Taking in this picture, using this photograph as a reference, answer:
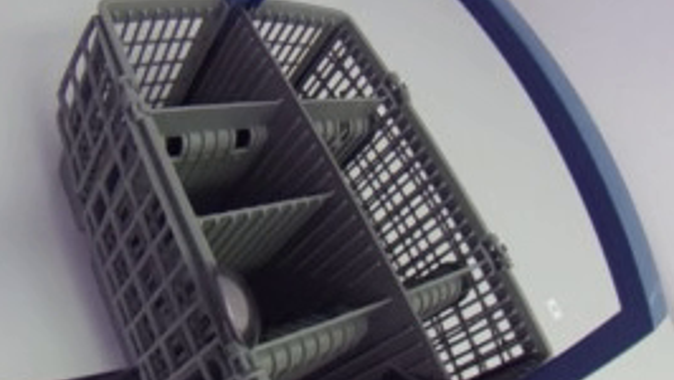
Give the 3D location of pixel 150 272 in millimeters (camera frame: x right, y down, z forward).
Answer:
(-71, 31, 210)

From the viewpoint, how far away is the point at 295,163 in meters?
0.26

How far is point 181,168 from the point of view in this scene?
0.810 ft

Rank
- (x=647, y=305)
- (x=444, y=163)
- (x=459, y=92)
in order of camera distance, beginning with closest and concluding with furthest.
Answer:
(x=647, y=305) < (x=444, y=163) < (x=459, y=92)

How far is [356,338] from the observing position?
0.23m

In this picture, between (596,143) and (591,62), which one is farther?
(591,62)

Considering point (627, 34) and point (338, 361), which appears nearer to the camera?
point (338, 361)

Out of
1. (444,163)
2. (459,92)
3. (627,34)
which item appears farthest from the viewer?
(627,34)

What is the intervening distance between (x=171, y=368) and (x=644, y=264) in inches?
6.69

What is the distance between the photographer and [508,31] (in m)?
0.17

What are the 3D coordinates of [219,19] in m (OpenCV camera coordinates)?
(-0.056, -0.085, 0.272)

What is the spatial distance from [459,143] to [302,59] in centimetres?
25.6

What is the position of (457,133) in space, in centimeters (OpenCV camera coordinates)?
(11.8, -5.6, 55.2)

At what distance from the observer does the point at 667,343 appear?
59.0 cm

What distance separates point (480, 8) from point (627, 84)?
618mm

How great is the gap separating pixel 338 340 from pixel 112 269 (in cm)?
10.5

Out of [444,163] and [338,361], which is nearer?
[338,361]

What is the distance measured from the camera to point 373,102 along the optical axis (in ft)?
0.99

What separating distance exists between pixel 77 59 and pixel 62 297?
0.12 m

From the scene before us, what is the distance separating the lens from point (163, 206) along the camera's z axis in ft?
0.64

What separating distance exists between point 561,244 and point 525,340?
32.5 cm

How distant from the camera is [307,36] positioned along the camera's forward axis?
1.075 feet

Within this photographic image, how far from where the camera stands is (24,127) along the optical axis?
0.30 m
